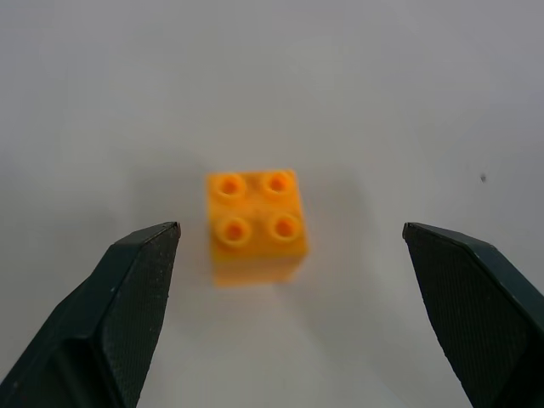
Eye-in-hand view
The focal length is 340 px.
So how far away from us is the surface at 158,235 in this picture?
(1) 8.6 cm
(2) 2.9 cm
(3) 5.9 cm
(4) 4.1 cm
(1)
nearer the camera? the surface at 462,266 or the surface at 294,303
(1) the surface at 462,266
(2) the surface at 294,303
(1)
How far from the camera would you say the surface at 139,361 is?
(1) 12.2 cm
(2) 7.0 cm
(2)
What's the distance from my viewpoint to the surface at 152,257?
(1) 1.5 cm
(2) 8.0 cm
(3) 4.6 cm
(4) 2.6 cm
(2)
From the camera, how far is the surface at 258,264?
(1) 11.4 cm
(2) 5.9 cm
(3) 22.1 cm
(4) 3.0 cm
(1)
